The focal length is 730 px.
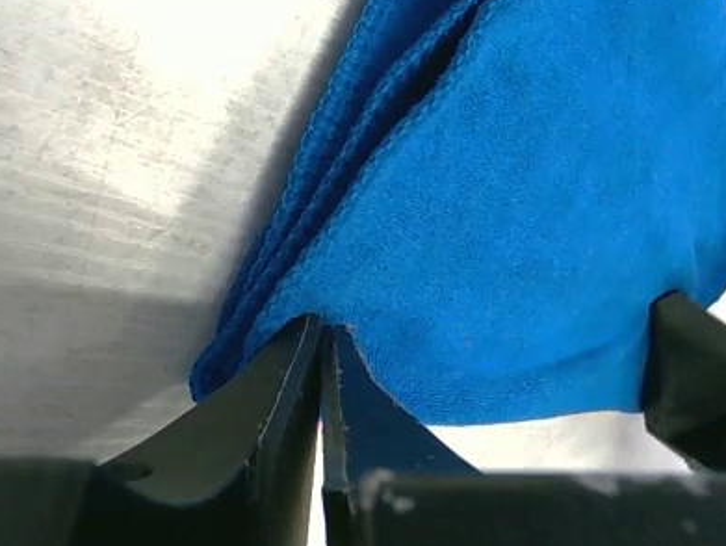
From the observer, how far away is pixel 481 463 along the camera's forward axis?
0.909 feet

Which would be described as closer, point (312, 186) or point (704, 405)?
point (312, 186)

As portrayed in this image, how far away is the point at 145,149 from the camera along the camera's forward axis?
110mm

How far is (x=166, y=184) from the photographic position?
11.6 centimetres

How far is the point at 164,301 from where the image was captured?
0.126 meters

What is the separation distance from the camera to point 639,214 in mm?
256

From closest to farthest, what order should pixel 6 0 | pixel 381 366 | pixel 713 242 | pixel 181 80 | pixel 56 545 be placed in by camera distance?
pixel 56 545 < pixel 6 0 < pixel 181 80 < pixel 381 366 < pixel 713 242

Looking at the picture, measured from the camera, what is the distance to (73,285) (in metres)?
0.111

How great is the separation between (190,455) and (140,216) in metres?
0.049

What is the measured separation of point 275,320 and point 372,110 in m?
0.044

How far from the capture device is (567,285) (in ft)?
0.779

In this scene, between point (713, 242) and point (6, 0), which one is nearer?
point (6, 0)

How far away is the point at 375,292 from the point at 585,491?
5.08 inches

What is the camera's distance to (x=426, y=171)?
0.512 ft

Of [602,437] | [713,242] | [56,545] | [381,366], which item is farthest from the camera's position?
[602,437]

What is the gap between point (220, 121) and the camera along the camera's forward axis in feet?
0.389

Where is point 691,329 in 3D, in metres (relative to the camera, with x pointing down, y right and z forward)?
(0.026, 0.150, 0.338)

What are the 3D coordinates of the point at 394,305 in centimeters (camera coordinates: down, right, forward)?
(0.7, 0.7, 17.0)

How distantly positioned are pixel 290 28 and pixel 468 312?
0.100 metres

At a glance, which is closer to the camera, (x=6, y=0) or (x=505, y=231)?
(x=6, y=0)

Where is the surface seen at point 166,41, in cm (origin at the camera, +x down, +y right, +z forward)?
(-3.4, -2.9, 10.5)

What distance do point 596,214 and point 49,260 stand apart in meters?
0.173

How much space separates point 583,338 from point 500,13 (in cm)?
15.9
